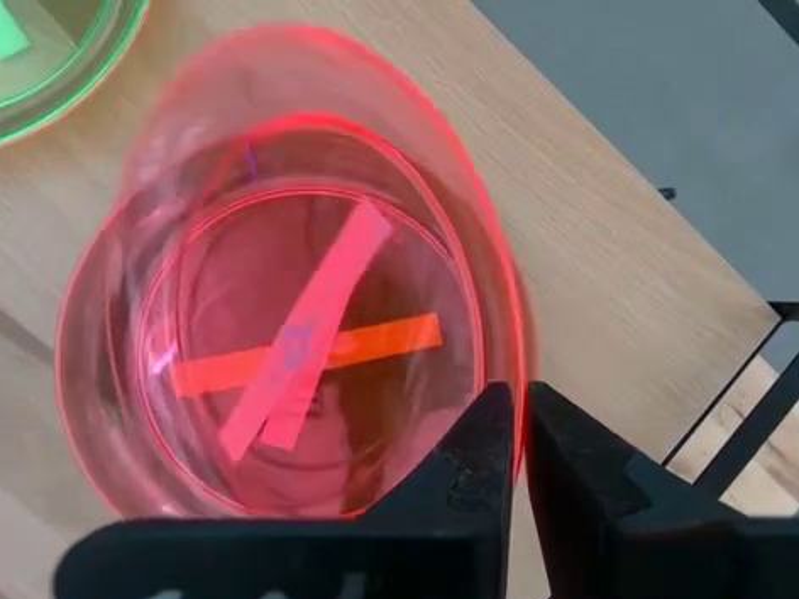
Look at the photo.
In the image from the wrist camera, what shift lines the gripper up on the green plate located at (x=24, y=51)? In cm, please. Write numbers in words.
left sixteen centimetres / up seven centimetres

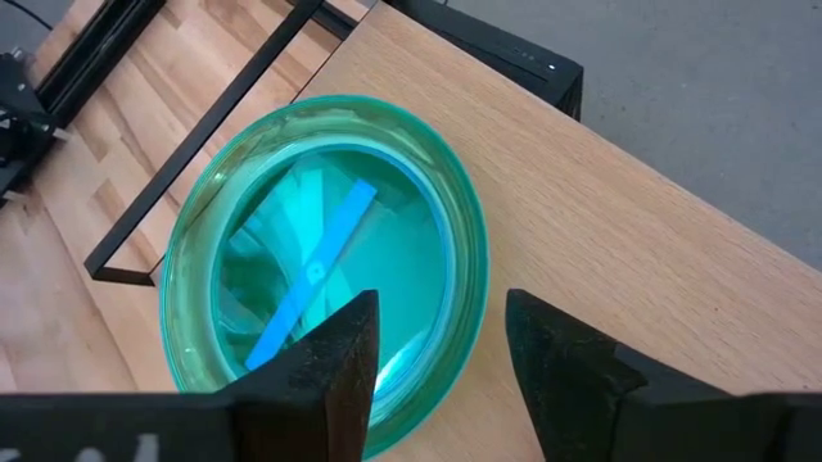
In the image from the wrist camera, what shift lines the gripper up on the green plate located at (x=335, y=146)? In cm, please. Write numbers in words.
left four centimetres / up three centimetres

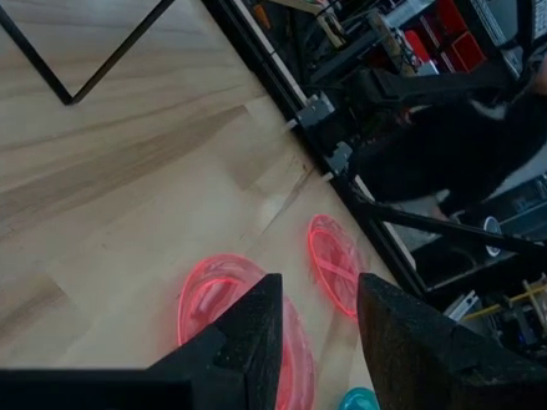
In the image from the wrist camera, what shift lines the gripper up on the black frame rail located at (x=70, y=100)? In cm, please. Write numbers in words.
left eighteen centimetres / up four centimetres

